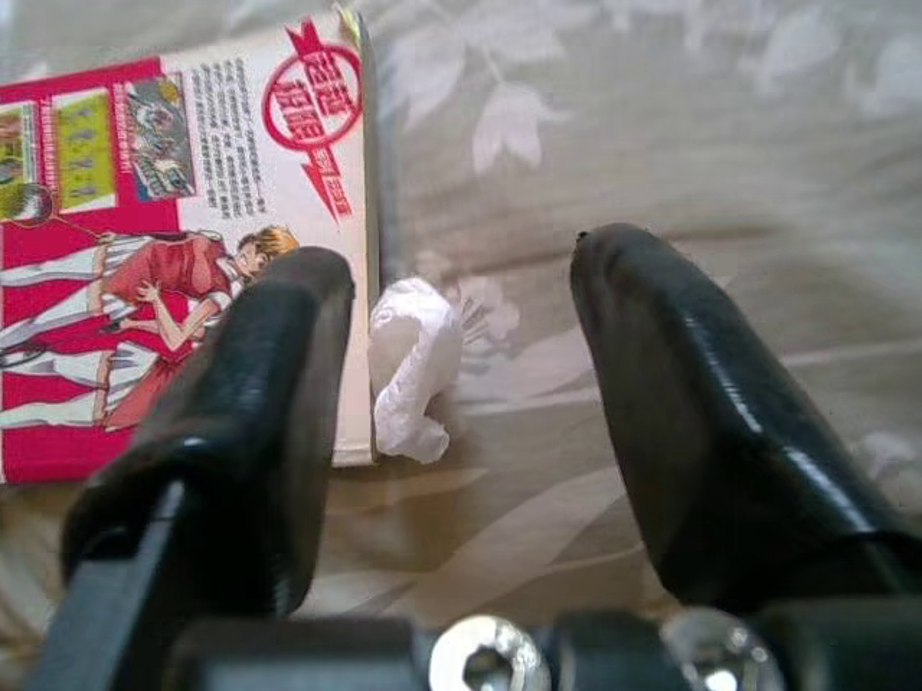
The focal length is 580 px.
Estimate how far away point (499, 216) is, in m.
0.18
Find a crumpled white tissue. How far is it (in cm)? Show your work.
Pixel: (415, 364)
Endpoints: (407, 457), (420, 278)
Span in pixels = sqrt((420 - 407)**2 + (457 - 278)**2) = 179 px
Real span ~ 5.0 cm
Depth = focal length * real span / span in pixels = 580 * 5.0 / 179 = 16.2 cm
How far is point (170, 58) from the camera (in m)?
0.21
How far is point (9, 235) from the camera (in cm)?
20.5
